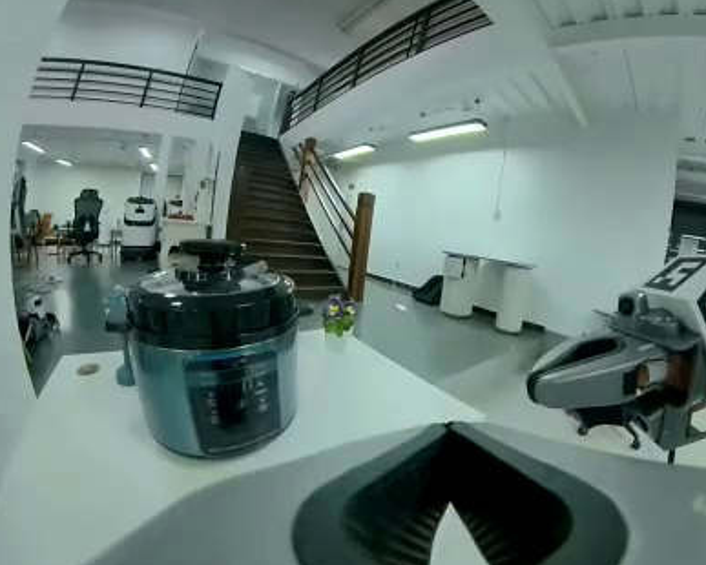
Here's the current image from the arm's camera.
Question: Could you estimate how far pixel <216, 203> is from the camera? Use m. Number only.
Answer: 2.58

Question: how far away is the cooker from the camera in this shot
Use m. Number only.
Answer: 0.32

